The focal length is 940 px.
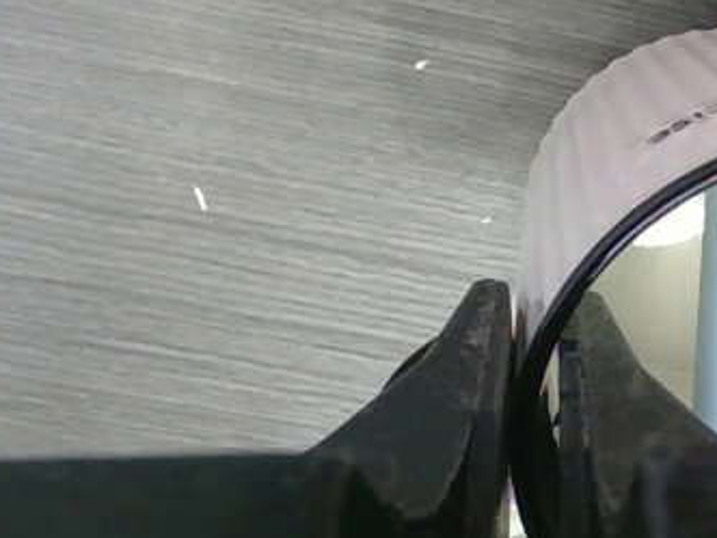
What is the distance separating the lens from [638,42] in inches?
8.70

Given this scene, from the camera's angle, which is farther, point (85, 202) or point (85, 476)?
point (85, 202)

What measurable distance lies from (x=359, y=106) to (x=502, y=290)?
0.11 meters

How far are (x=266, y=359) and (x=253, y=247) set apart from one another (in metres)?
0.04

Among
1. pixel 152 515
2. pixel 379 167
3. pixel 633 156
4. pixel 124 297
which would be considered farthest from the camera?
pixel 124 297

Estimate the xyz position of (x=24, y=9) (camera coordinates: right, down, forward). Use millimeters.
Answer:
(-80, -64, 243)

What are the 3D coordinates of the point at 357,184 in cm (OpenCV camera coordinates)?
(0.1, -2.2, 25.1)

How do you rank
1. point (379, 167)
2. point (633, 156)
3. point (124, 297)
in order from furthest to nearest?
point (124, 297) > point (379, 167) > point (633, 156)

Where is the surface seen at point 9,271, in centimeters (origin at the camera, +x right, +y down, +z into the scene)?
(-9.3, 0.0, 27.8)

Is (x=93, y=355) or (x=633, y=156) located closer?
(x=633, y=156)

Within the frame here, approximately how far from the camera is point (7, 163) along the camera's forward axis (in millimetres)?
263

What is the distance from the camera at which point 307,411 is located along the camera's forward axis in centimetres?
28.7

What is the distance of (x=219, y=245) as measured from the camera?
10.44 inches

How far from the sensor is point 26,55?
248 millimetres

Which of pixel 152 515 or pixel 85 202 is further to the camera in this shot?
pixel 85 202

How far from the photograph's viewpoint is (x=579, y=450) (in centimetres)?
8.1

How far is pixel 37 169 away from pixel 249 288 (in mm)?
62

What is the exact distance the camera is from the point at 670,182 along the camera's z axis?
0.354 ft

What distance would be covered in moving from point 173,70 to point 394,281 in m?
0.08

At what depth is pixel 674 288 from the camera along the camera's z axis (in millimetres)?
197

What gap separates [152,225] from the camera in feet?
0.87

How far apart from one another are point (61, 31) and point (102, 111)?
0.071 ft
